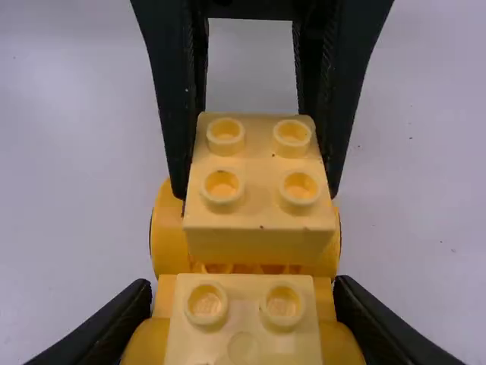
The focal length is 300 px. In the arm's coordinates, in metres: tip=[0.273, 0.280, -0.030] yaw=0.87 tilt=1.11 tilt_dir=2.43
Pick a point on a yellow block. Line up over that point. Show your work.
Yellow block: pixel (259, 207)
Where the gripper would land: (246, 295)
Offset right in the picture ≈ 0.002 m
Offset up in the picture ≈ 0.006 m
Picture right, in the arm's axes = (cos(yaw), sin(yaw)) = (cos(0.87), sin(0.87)) = (0.645, 0.764)
Picture up, in the arm's axes = (-sin(yaw), cos(yaw)) = (-0.764, 0.645)
Move = offset right · picture right + offset up · picture up = 0.002 · (0.645, 0.764) + 0.006 · (-0.764, 0.645) = (-0.003, 0.005) m
Target = tip + move = (0.273, 0.280) + (-0.003, 0.005) = (0.270, 0.285) m
Length of the move = √((-0.003)² + 0.005²) = 0.006 m
Already lined up (within 0.02 m)? 0.006 < 0.02, so yes
